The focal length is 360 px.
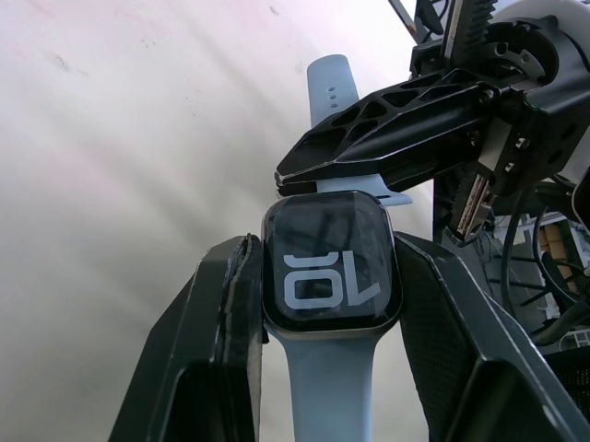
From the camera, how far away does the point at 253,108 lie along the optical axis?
0.263m

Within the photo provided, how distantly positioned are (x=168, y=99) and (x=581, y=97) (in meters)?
0.195

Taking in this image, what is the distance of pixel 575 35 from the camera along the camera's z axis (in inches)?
4.61

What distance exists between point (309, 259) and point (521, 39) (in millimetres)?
106

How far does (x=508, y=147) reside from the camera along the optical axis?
0.116 meters

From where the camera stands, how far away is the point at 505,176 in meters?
0.122

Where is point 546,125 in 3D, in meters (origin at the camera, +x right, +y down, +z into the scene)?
(0.076, -0.029, 0.106)

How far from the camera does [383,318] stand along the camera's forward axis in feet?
0.271

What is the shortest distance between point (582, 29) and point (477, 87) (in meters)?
0.041

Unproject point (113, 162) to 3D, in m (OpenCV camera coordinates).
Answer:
(-0.086, -0.029, 0.176)

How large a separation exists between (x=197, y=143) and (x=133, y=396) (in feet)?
0.584

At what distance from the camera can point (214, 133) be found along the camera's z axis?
0.746 ft

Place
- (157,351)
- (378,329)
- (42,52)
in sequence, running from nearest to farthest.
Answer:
(157,351)
(378,329)
(42,52)

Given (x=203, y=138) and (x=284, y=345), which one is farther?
(x=203, y=138)

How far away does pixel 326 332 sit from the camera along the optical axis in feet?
0.276

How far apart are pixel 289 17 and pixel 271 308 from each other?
348 millimetres

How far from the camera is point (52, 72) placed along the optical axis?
173mm

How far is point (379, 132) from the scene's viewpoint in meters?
0.105

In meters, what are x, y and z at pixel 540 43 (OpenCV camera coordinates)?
(0.081, -0.058, 0.116)

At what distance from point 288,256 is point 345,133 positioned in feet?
0.140

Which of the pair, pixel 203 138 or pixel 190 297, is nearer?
pixel 190 297

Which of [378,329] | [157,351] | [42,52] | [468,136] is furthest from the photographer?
[42,52]

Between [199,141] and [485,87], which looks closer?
[485,87]
